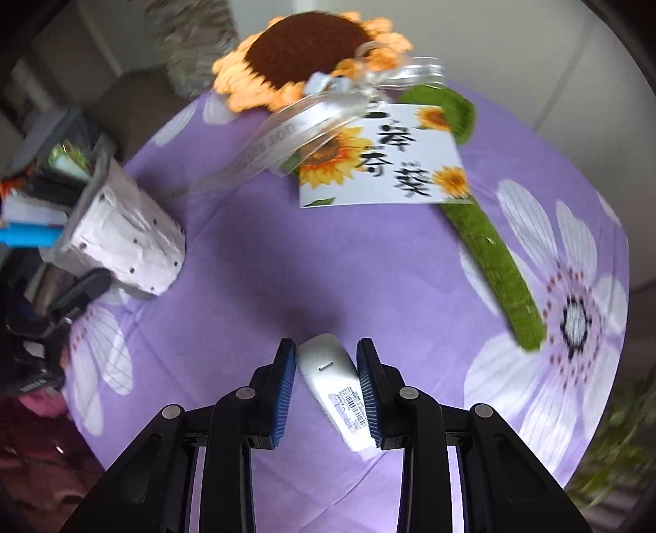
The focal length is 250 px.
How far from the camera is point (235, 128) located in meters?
0.184

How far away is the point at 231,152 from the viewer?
0.571 feet

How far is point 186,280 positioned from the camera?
0.487 ft

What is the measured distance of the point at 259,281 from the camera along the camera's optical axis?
0.480 ft

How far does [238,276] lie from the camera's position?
5.81 inches

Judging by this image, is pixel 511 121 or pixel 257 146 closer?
pixel 257 146

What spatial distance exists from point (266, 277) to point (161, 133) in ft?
0.709

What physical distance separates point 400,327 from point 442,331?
0.026m

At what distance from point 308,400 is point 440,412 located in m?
0.082

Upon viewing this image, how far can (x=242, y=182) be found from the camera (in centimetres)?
16.6

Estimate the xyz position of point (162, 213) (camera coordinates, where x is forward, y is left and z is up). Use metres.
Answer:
(0.141, 0.110, 0.045)

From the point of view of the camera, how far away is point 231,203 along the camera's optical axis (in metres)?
0.162

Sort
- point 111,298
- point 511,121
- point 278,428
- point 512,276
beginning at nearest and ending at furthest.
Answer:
point 278,428 < point 512,276 < point 111,298 < point 511,121

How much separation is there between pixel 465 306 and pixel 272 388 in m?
0.120

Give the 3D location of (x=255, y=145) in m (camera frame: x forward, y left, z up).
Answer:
(0.148, 0.047, 0.091)

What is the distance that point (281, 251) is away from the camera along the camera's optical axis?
0.151 metres

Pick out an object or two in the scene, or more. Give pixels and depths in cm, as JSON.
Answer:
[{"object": "white correction tape", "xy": [333, 385], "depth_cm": 11.0}]

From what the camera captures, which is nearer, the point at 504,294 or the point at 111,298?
the point at 504,294
